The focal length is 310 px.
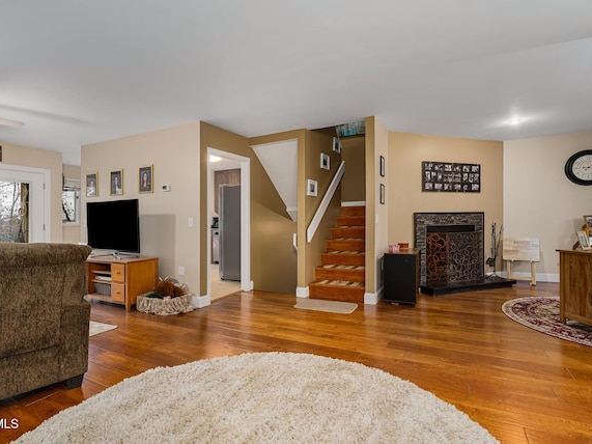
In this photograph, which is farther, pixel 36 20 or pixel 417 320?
pixel 417 320

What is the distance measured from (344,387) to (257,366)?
64 cm

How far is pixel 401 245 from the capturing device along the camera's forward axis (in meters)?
4.55

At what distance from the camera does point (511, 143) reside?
17.5 feet

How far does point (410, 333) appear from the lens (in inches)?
117

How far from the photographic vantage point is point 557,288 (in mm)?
4693

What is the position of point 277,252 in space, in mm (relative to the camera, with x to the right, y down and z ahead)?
(-313, 515, 5296)

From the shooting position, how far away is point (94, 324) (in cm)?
333

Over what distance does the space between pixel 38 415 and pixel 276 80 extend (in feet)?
9.59

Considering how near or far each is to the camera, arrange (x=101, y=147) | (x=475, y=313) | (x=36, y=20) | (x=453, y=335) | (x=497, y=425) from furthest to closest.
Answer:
(x=101, y=147), (x=475, y=313), (x=453, y=335), (x=36, y=20), (x=497, y=425)

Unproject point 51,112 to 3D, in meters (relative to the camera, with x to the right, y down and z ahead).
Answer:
(-2.88, -1.29, 3.70)

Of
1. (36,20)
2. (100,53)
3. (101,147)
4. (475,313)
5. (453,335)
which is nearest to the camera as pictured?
(36,20)

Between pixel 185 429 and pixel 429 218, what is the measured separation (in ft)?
15.1

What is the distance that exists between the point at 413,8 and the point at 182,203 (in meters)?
3.32

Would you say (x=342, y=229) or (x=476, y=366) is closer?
(x=476, y=366)

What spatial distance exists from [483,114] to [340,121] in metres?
1.80

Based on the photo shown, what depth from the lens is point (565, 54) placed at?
2556 mm

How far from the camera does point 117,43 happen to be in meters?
2.28

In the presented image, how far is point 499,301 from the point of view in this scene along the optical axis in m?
4.10

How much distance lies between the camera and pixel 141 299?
3783 millimetres

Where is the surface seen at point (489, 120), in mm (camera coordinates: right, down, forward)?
(2615, -1363, 4246)

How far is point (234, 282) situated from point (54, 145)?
12.4 feet

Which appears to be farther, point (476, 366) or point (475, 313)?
point (475, 313)
